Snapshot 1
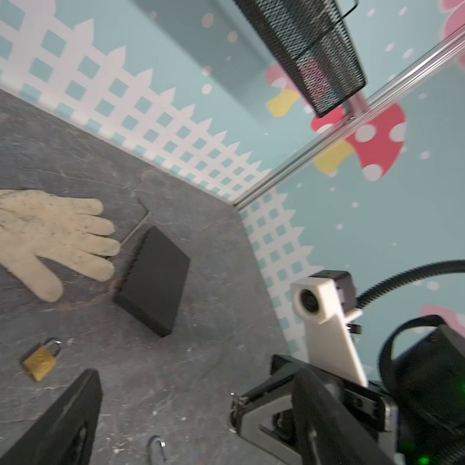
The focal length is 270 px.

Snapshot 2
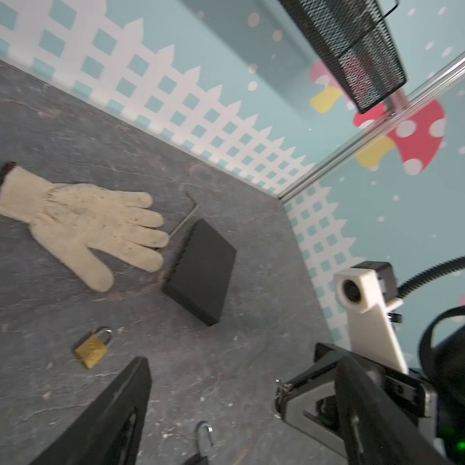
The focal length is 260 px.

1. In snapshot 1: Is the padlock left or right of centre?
Left
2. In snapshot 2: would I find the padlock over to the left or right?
Left
